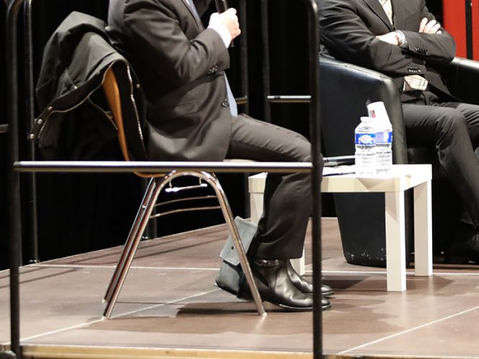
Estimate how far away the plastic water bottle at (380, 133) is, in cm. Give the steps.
Endpoints: (377, 101), (386, 173)
Physical span ≈ 20.1 cm
Span in pixels = √((386 − 377)² + (173 − 101)²) = 73 px
Focal length ≈ 2660 px
Distance from the camera = focal length × physical span / span in pixels = 2660 × 20.1 / 73 = 732.4 cm
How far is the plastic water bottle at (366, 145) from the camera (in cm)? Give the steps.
Endpoints: (365, 116), (364, 175)
Physical span ≈ 16.3 cm
Span in pixels = √((365 − 364)² + (175 − 116)²) = 59 px
Distance from the camera = focal length × physical span / span in pixels = 2660 × 16.3 / 59 = 734.9 cm
